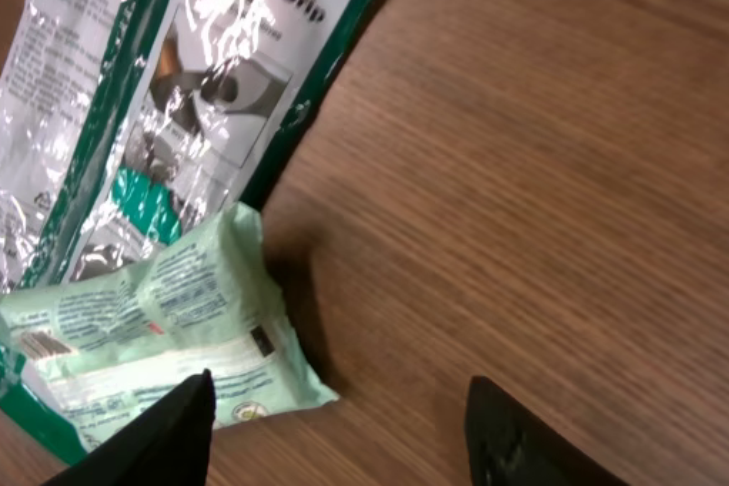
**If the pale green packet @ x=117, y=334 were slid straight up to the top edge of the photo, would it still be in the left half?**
yes

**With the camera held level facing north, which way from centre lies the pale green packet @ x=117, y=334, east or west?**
west

